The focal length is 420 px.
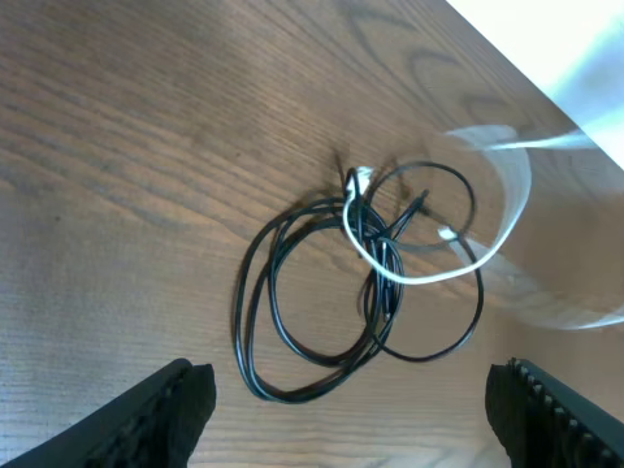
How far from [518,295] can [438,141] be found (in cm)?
26.7

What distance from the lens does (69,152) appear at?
0.284 m

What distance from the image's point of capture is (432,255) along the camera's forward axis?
481 millimetres

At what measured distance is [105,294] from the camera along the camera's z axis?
29.4 cm

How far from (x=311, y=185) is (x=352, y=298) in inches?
4.64

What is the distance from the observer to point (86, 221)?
28.8 centimetres

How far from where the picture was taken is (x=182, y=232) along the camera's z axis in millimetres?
322

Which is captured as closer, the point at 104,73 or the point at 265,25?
the point at 104,73

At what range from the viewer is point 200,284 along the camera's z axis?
1.083 feet

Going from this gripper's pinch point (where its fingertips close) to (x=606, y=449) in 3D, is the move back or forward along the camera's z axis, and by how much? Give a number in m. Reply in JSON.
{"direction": "back", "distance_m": 0.039}

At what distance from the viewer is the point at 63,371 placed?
28.0 centimetres

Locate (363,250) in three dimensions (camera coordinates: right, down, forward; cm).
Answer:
(5.1, 1.6, 41.2)

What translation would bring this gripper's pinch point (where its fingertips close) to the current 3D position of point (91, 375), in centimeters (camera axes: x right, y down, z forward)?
(-15.2, 5.8, 19.4)

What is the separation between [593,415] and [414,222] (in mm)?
408

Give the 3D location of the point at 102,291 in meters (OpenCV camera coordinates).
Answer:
(-0.138, 0.038, 0.293)

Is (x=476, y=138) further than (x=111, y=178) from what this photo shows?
Yes

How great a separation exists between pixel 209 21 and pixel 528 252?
0.523 m

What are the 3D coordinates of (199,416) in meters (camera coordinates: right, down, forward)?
(-0.026, 0.043, 0.102)

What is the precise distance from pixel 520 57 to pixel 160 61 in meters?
0.501

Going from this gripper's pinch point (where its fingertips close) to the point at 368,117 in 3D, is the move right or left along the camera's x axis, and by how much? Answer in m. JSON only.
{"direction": "right", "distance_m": 0.050}

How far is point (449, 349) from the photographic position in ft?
1.624

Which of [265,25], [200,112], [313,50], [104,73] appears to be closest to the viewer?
[104,73]

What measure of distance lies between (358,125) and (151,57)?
0.637 feet

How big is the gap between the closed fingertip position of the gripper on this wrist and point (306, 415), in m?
0.314

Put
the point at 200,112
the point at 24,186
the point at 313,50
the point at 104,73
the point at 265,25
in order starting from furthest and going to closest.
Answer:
the point at 313,50, the point at 265,25, the point at 200,112, the point at 104,73, the point at 24,186

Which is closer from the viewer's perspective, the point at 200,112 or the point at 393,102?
the point at 200,112

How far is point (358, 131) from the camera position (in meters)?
0.420
